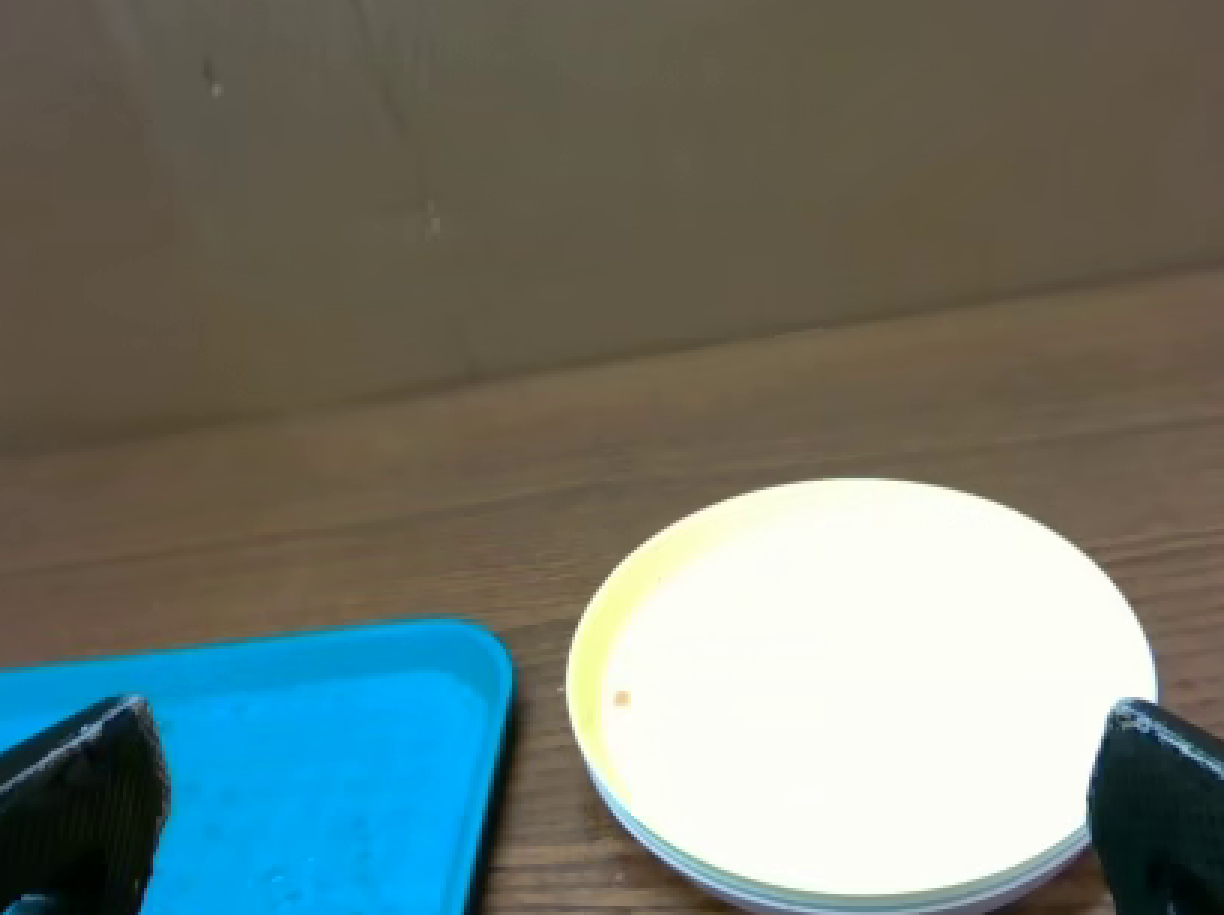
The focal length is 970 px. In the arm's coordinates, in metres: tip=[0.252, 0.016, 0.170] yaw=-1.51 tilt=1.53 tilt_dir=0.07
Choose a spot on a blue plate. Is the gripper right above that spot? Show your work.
Blue plate: at (327, 728)
Spot straight below the gripper: below the image
Offset right in the image ~ -0.156 m
Offset up in the image ~ 0.205 m
Image right, in the arm's axes = (cos(yaw), sin(yaw)) = (cos(-1.51), sin(-1.51)) = (0.061, -0.998)
Image up, in the arm's axes = (-sin(yaw), cos(yaw)) = (0.998, 0.061)
Move = offset right * image right + offset up * image up = -0.156 * (0.061, -0.998) + 0.205 * (0.998, 0.061) = (0.195, 0.168) m
New position = tip + move = (0.252, 0.016) + (0.195, 0.168) = (0.447, 0.184) m
Length of the move = sqrt(0.195**2 + 0.168**2) = 0.257 m
Lined up (within 0.02 m)? 0.257 >= 0.02, so no
